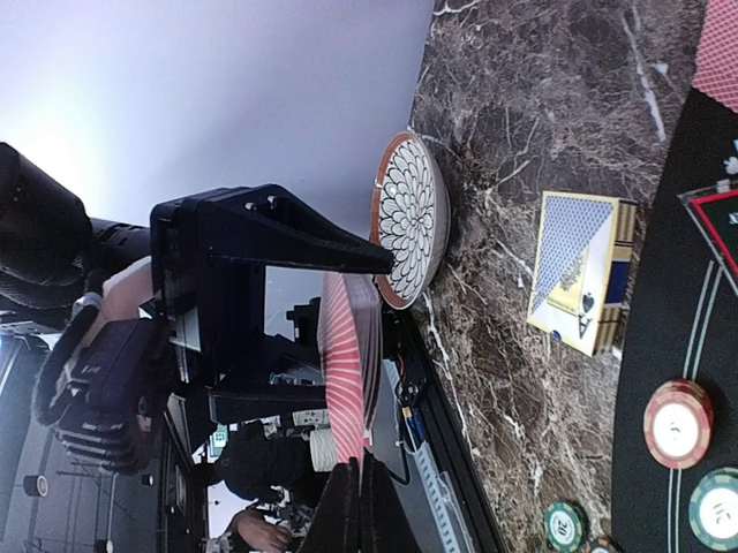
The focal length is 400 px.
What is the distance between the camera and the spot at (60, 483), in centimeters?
244
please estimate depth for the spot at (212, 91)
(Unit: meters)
0.47
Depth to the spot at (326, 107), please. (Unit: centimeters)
52
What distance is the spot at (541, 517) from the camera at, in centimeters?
24
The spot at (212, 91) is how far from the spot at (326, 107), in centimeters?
16
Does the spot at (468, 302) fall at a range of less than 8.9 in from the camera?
nope
